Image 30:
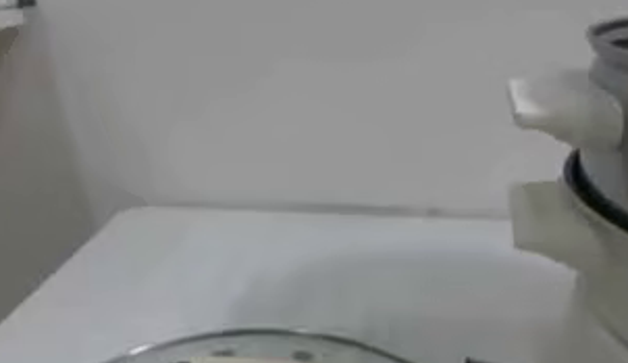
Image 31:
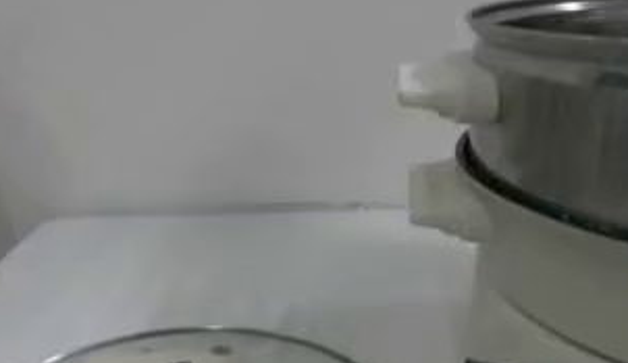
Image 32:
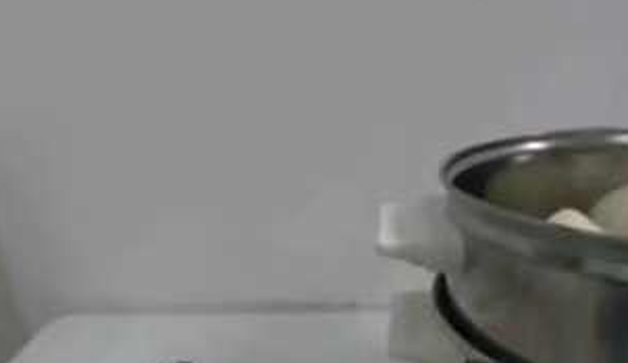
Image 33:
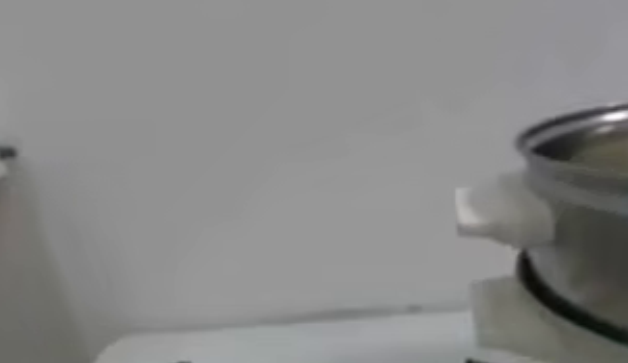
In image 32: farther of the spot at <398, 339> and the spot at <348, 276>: the spot at <348, 276>
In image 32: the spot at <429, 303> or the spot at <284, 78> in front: the spot at <429, 303>
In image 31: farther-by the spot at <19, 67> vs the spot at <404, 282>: 130 millimetres
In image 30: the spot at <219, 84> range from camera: 693 millimetres
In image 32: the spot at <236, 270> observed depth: 742 millimetres
